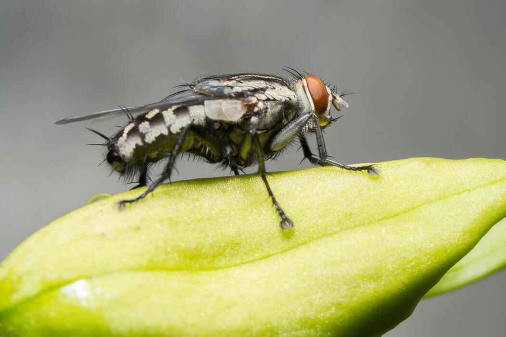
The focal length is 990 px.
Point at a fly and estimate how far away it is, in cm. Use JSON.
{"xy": [225, 127], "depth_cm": 4.3}
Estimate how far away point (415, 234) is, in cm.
3.6
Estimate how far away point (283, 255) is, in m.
0.035
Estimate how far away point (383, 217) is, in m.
0.037
